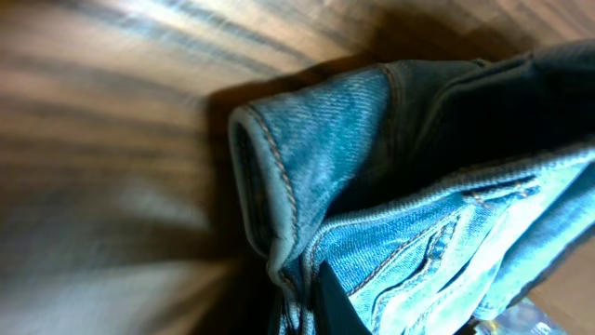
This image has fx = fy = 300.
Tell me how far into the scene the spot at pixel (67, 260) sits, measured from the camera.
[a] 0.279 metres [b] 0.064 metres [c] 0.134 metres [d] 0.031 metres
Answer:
[b]
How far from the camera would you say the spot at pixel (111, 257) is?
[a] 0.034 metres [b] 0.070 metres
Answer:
[b]
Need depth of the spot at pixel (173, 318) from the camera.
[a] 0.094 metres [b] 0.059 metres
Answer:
[a]
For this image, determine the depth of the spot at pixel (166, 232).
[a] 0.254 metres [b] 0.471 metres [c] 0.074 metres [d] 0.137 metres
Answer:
[c]
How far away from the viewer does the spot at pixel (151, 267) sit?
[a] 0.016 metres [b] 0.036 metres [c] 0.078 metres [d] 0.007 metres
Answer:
[c]
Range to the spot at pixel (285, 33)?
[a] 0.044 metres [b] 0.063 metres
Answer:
[b]
